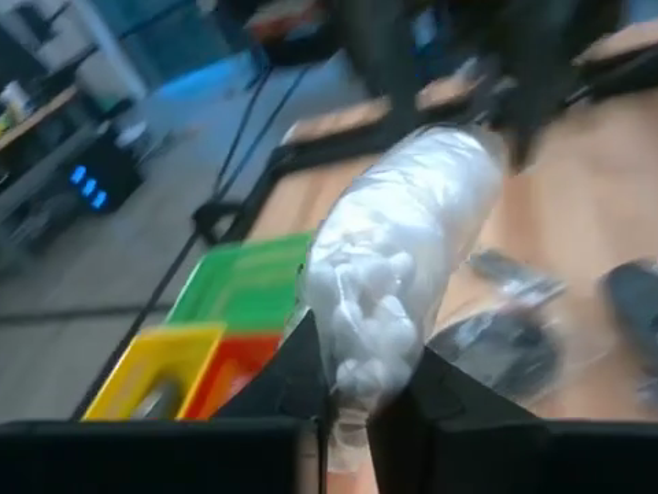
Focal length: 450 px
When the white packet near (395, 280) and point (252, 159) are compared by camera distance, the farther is point (252, 159).
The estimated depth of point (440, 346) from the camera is thirty-five centimetres.
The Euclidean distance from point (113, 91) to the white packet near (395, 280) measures five hundred one centimetres.
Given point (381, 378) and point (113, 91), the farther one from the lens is point (113, 91).
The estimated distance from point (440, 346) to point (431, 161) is twenty-seven centimetres.
